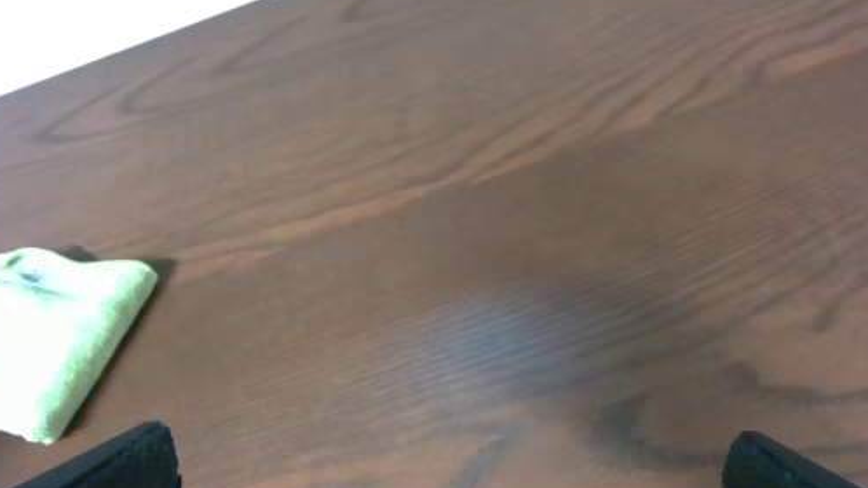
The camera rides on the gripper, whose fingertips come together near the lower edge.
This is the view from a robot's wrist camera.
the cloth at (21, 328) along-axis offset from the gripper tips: 24.8 cm.
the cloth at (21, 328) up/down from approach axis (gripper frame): Down 12.2 cm.
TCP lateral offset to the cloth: Left 28.3 cm.
